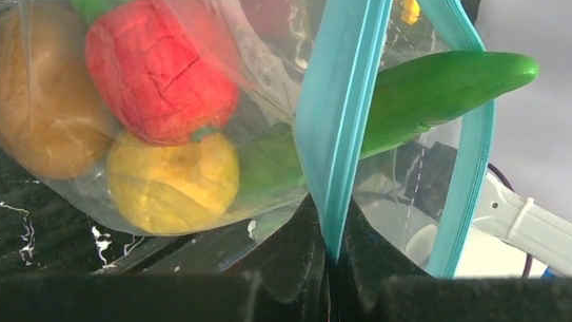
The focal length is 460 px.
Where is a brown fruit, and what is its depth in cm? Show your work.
Location: (46, 117)
Edge pixels: (16, 8), (64, 178)
Span in the image = √((64 − 16)² + (178 − 8)²) = 177 px
Real span ≈ 8.9 cm
Distance from the camera = focal length × real span / span in the image = 460 × 8.9 / 177 = 23.1 cm
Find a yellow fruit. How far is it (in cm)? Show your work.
Location: (171, 183)
Edge pixels: (107, 183), (238, 184)
Span in the image = √((238 − 107)² + (184 − 183)²) = 131 px
Real span ≈ 6.8 cm
Distance from the camera = focal length × real span / span in the image = 460 × 6.8 / 131 = 23.9 cm
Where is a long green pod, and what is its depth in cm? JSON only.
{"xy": [437, 86], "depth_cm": 14.0}
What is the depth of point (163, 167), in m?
0.23
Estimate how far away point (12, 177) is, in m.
0.27
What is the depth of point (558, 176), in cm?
79.7
